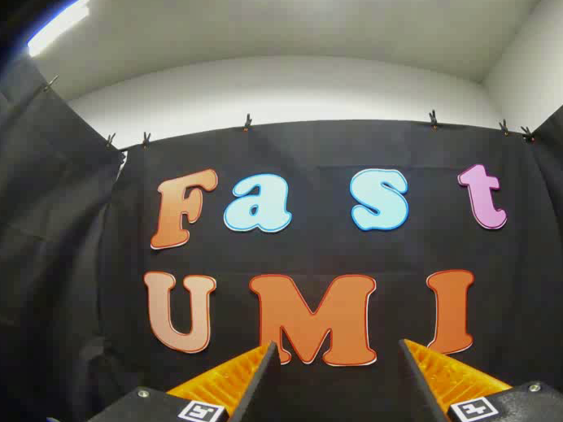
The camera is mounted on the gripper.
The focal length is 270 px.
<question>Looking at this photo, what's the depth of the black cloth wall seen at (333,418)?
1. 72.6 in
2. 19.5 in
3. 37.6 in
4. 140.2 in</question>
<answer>2</answer>
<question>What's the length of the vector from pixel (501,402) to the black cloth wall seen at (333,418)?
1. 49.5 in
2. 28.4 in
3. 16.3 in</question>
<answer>2</answer>
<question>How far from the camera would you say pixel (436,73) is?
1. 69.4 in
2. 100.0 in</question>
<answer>1</answer>
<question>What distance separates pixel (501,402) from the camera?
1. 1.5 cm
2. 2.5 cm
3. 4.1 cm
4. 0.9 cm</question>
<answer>3</answer>
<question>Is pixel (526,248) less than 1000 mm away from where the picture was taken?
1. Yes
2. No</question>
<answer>1</answer>
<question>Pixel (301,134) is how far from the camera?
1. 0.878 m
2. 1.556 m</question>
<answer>1</answer>
